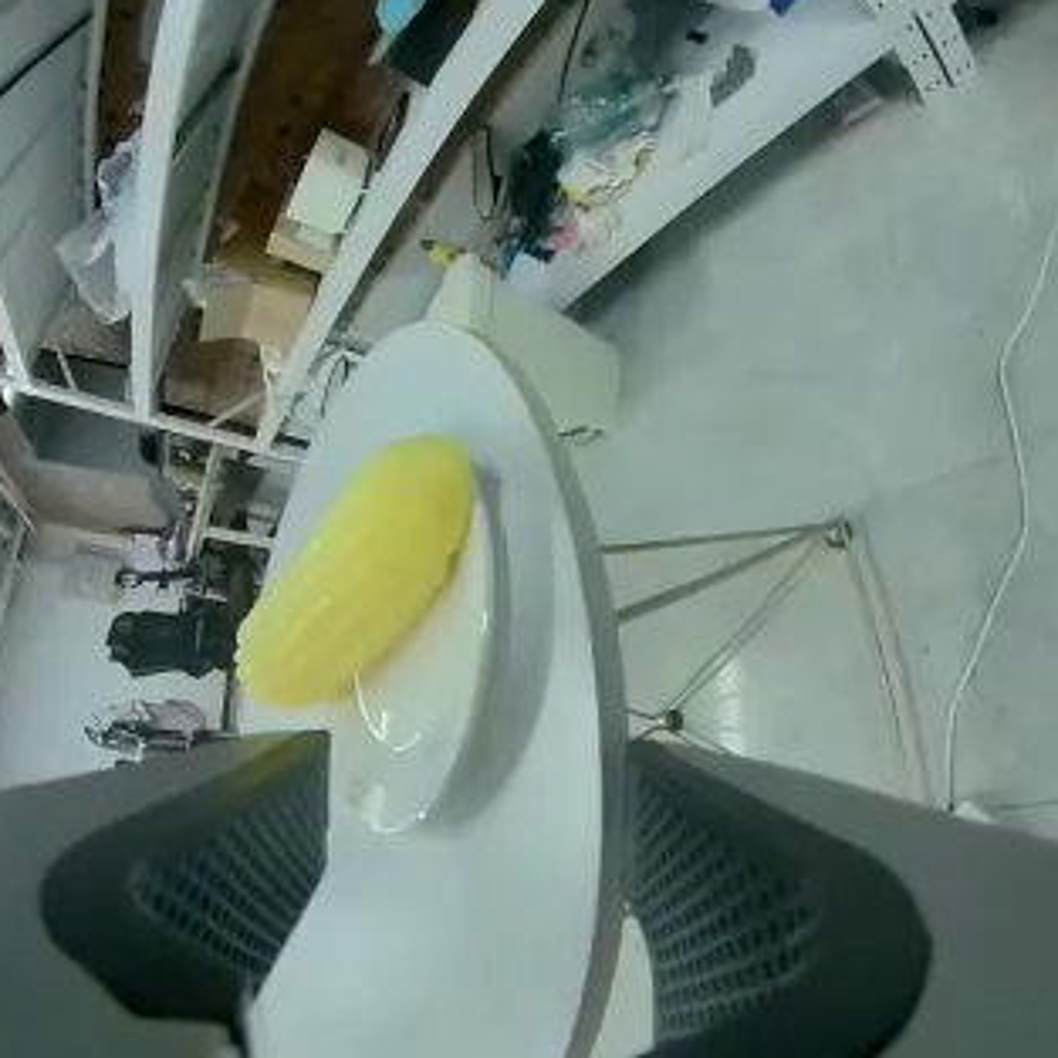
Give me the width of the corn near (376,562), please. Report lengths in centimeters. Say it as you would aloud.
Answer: four centimetres
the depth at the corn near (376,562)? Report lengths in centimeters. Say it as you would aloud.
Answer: fourteen centimetres
